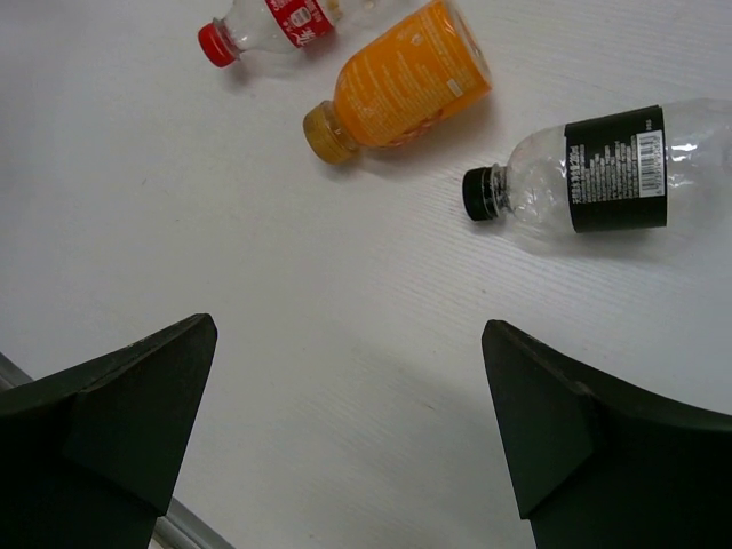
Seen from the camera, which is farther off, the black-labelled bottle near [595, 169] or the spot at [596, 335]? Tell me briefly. The spot at [596, 335] sits farther back.
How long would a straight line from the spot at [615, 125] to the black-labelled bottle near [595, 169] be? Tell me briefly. About 1.0in, straight-line.
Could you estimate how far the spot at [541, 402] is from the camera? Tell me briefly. 4.0in from the camera.
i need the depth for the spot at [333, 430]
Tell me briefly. The depth is 12.0in.
